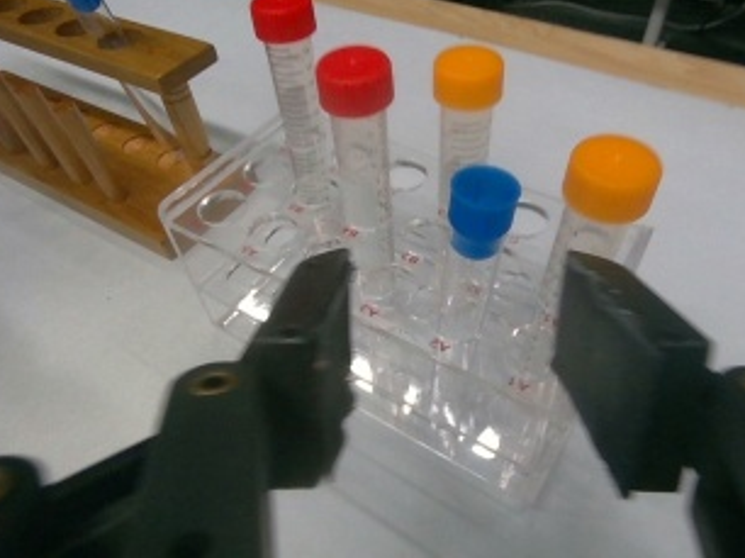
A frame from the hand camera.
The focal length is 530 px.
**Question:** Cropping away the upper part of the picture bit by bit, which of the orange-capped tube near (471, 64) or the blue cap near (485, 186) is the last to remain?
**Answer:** The blue cap.

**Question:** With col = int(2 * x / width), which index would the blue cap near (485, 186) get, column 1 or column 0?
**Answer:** Column 1.

